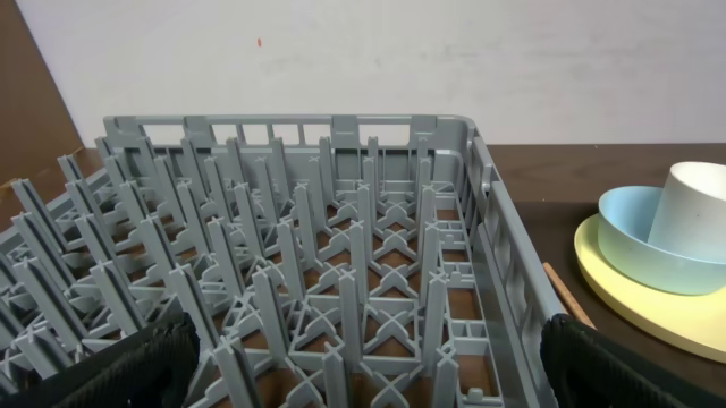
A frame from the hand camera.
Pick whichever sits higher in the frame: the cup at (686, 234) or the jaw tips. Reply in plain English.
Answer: In the frame, the cup at (686, 234) appears higher than the jaw tips.
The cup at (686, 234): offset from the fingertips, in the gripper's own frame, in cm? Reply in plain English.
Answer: The fingertips will meet the cup at (686, 234) after a gripper-frame move of 26.5 centimetres to the right, 8.2 centimetres down and 18.9 centimetres forward.
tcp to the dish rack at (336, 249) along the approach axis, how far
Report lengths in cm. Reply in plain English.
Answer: The approach-axis offset between the TCP and the dish rack is 24.4 centimetres.
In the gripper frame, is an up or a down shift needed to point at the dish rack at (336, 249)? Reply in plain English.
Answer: In the gripper's own frame, the vertical direction toward the dish rack at (336, 249) is down.
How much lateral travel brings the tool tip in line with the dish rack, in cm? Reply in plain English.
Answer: The left/right displacement of the dish rack relative to the tool tip is 3.0 centimetres to the left.
